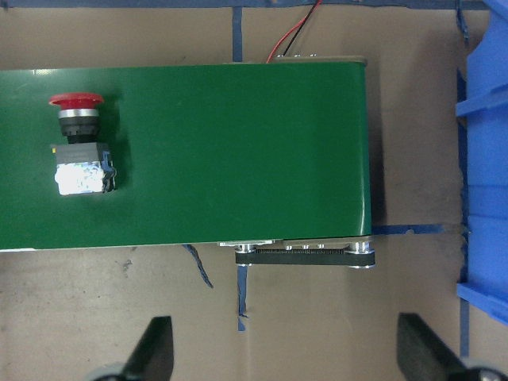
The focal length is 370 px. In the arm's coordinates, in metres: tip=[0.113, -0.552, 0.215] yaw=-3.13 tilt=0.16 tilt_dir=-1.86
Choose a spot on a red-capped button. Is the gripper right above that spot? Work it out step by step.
Red-capped button: at (67, 101)
Where the gripper would land: (260, 262)
Error right in the picture ≈ -0.149 m
Error up in the picture ≈ 0.137 m
Picture right, in the arm's axes = (cos(yaw), sin(yaw)) = (cos(-3.13), sin(-3.13)) = (-1.000, -0.012)
Picture up, in the arm's axes = (-sin(yaw), cos(yaw)) = (0.012, -1.000)
Move = error right × picture right + error up × picture up = -0.149 × (-1.000, -0.012) + 0.137 × (0.012, -1.000) = (0.151, -0.135) m
Target = tip + move = (0.113, -0.552) + (0.151, -0.135) = (0.264, -0.687) m
Length of the move = √(0.151² + (-0.135)²) = 0.203 m
Lined up (within 0.02 m)? 0.203 ≥ 0.02, so no
